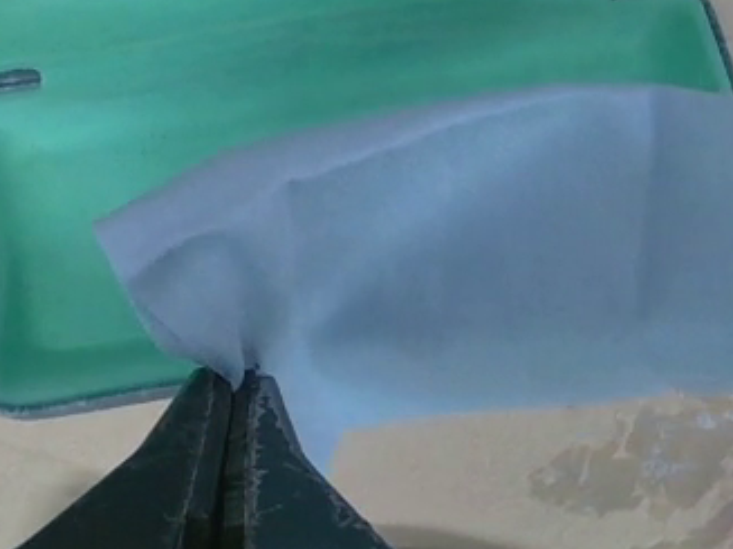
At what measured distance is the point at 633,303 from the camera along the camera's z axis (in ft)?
0.461

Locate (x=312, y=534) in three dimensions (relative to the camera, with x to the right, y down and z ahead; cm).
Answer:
(-0.5, 2.2, 8.5)

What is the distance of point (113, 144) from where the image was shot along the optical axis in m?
0.194

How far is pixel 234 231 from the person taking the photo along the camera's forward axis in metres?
0.127

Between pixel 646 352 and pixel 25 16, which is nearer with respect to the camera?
pixel 646 352

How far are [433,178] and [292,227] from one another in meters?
0.021

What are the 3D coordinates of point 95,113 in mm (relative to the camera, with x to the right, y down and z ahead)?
(-56, -33, 193)

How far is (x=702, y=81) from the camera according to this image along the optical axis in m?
0.205

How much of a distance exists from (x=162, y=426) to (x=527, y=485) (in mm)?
191

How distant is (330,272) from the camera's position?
13.3cm

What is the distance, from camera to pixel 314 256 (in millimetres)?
131

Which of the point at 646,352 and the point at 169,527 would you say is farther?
the point at 646,352

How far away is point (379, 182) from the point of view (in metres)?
0.131

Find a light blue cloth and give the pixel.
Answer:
(644, 240)

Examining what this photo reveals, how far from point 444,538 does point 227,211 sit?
19.0 centimetres

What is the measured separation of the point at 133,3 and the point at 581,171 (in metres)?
0.098

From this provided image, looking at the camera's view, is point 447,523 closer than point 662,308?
No

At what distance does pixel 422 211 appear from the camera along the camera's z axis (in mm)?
134
